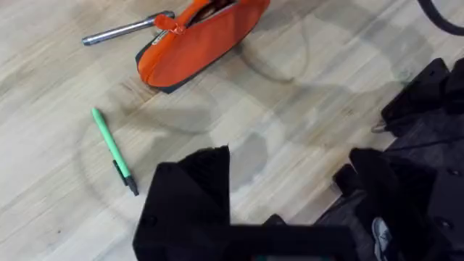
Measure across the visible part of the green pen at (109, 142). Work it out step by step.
Actual span ≈ 14.4 cm
Opposite edges: (93, 109), (135, 195)
Span in pixels = √((135 - 93)² + (195 - 109)²) = 96 px
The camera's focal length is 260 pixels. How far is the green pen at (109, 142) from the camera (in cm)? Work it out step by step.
Distance from the camera = focal length × actual span / span in pixels = 260 × 14.4 / 96 = 39.0 cm
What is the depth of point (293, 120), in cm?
48.7
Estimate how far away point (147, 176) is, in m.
0.416
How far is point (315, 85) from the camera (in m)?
0.500
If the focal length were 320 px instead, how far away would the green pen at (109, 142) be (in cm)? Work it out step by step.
Distance from the camera = focal length × actual span / span in pixels = 320 × 14.4 / 96 = 48.0 cm
